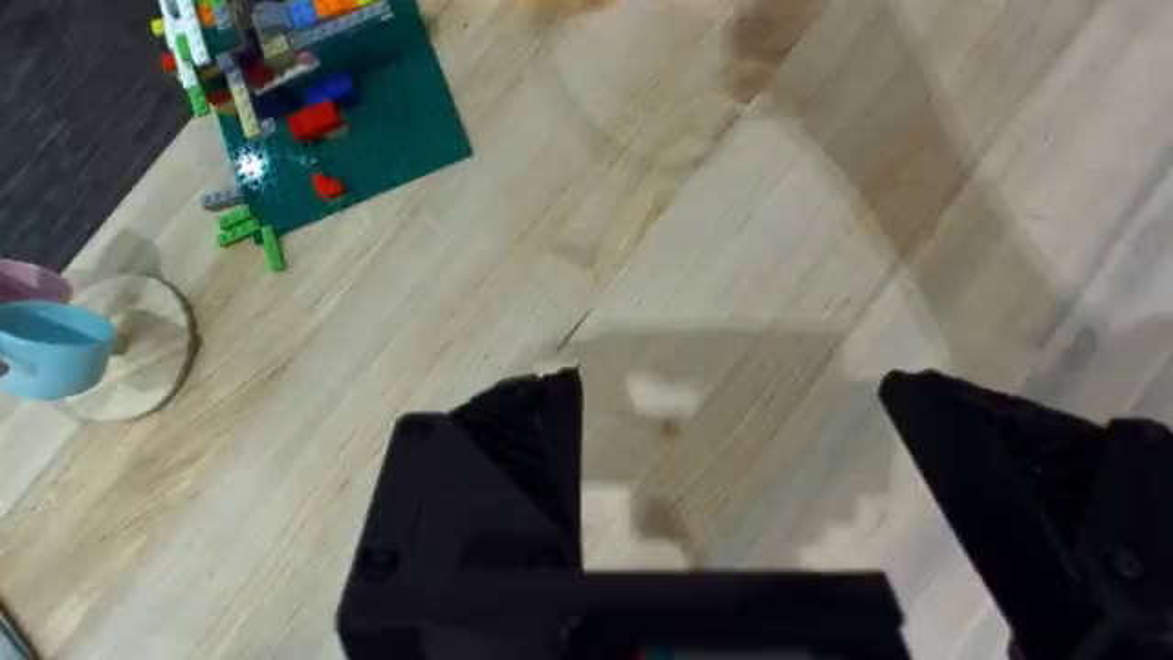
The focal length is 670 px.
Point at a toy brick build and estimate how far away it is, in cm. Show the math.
Position in the image: (312, 72)
Opposite edges: (223, 133), (441, 70)
Apparent size = sqrt((441 - 223)^2 + (133 - 70)^2) = 227 px
Physical size: about 16.0 cm
Depth = focal length * physical size / apparent size = 670 * 16.0 / 227 = 47.2 cm
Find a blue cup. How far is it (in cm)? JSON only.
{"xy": [59, 338], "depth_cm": 34.8}
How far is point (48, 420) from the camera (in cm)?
45.6
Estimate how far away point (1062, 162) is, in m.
0.402
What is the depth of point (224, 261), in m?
0.458
